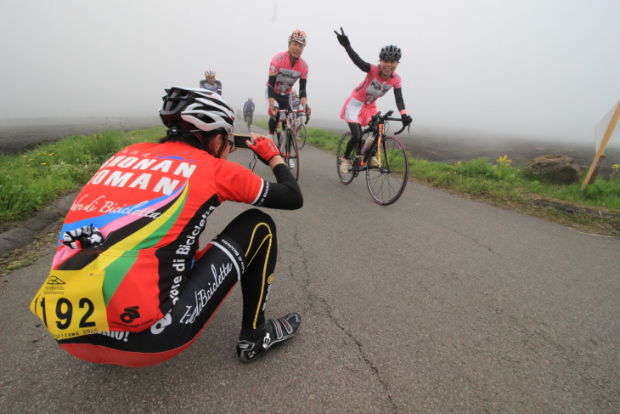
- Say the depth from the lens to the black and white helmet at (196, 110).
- 110.8 cm
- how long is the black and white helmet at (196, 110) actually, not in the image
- 26.1 cm
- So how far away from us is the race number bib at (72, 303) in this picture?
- 77.4 cm
